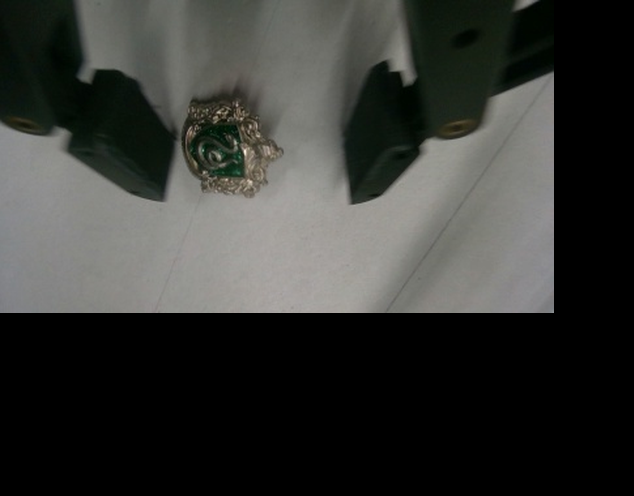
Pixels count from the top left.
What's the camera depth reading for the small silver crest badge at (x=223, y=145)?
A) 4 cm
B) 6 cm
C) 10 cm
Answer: C
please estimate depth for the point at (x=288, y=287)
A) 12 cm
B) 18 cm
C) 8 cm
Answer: A
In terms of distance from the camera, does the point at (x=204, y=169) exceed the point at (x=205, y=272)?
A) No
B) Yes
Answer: A
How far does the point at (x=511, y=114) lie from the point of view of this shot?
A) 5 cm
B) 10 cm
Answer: B
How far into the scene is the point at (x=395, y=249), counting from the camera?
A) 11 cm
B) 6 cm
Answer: A
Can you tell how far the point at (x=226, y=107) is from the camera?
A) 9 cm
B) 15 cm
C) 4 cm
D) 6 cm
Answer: A
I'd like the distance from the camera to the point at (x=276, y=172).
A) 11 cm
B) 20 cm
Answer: A
